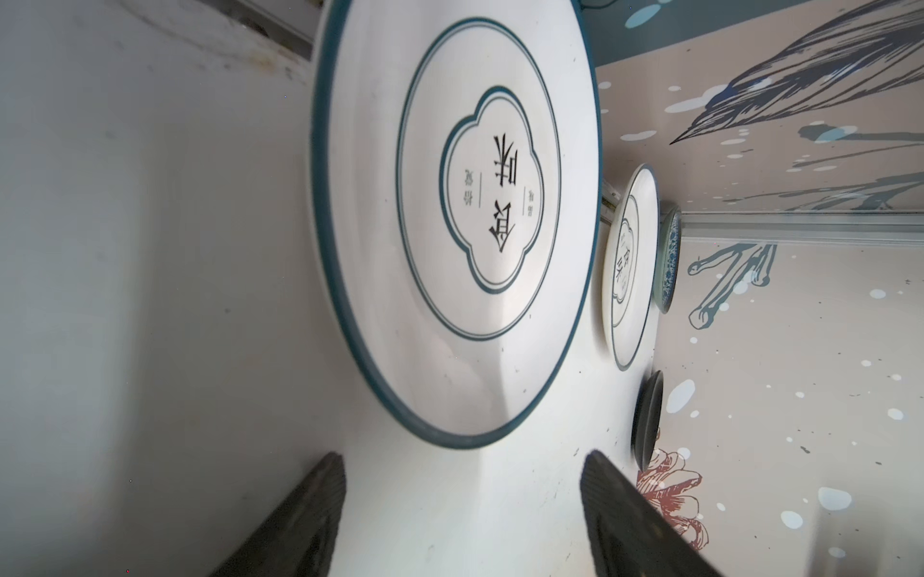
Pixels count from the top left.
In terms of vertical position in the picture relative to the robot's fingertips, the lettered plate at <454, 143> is further up.
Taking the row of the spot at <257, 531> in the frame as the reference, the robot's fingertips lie above it.
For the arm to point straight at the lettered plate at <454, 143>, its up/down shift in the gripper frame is 3 in up.
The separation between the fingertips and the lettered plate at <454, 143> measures 4 in.
